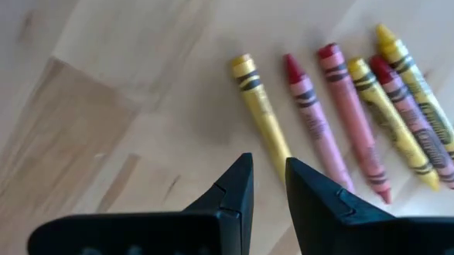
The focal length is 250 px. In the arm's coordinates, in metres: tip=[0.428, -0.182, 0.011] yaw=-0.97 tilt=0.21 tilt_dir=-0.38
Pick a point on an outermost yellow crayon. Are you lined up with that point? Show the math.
Outermost yellow crayon: at (261, 110)
Going straight down, the gripper lands at: (269, 155)
Offset right in the picture: about -0.004 m
Offset up in the picture: about 0.022 m
Picture right, in the arm's axes = (cos(yaw), sin(yaw)) = (cos(-0.97), sin(-0.97)) = (0.565, -0.825)
Picture up, in the arm's axes = (-sin(yaw), cos(yaw)) = (0.825, 0.565)
Move = offset right * picture right + offset up * picture up = -0.004 * (0.565, -0.825) + 0.022 * (0.825, 0.565) = (0.016, 0.016) m
New position = tip + move = (0.428, -0.182) + (0.016, 0.016) = (0.444, -0.166) m
Length of the move = sqrt(0.016^2 + 0.016^2) = 0.023 m
Lined up (within 0.02 m)? 0.023 >= 0.02, so no
